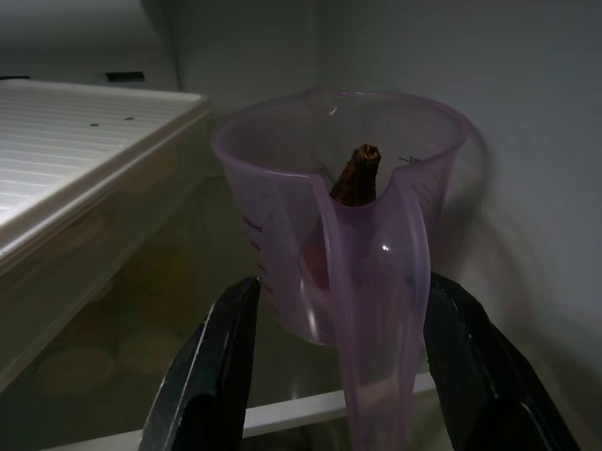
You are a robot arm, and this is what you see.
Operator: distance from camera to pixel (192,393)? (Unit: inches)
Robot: 2.6
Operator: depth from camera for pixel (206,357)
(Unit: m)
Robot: 0.072
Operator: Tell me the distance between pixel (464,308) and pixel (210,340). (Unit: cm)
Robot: 5.4
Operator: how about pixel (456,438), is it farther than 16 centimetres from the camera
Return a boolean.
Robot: false
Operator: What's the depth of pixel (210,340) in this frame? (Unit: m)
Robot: 0.076
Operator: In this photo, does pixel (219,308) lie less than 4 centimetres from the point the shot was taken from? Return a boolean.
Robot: false
